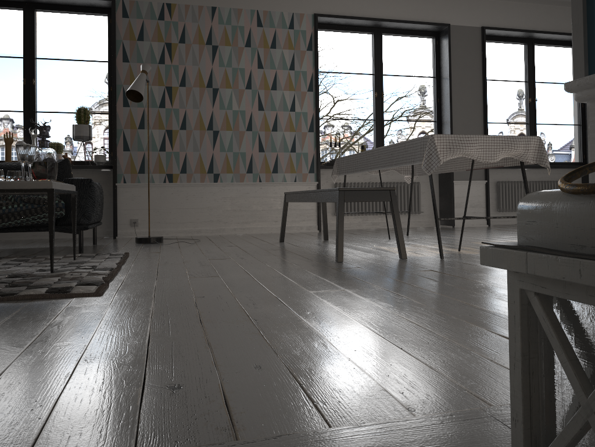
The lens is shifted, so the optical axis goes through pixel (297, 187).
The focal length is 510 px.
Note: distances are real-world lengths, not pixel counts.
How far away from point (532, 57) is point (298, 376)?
7278mm

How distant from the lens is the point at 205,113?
5866mm

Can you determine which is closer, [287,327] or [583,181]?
[287,327]

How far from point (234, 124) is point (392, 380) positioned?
507 centimetres

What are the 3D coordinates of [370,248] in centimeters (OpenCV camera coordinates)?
(56, 46, 395)

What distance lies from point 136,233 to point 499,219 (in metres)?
4.79

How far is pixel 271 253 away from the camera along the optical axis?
147 inches

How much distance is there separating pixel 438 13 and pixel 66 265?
5496 millimetres

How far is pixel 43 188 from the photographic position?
2.71 metres

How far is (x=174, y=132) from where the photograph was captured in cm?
578

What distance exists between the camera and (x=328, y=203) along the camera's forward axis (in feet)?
21.3

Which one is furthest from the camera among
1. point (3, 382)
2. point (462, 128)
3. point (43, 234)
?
point (462, 128)

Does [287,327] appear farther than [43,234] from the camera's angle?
No

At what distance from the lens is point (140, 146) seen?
18.6 ft

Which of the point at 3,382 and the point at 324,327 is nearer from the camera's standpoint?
the point at 3,382

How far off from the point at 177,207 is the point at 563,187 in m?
5.45

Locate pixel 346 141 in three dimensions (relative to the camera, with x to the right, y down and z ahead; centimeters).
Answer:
(369, -358, 3907)

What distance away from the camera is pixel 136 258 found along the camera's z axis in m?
3.53

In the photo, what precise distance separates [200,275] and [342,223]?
3.14 ft

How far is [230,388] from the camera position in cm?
106

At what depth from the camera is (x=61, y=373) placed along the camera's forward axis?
1163mm

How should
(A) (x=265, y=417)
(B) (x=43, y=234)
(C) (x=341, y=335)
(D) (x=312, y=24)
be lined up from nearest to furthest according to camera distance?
(A) (x=265, y=417)
(C) (x=341, y=335)
(B) (x=43, y=234)
(D) (x=312, y=24)

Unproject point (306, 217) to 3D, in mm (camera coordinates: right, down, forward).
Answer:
(107, 346, 6126)
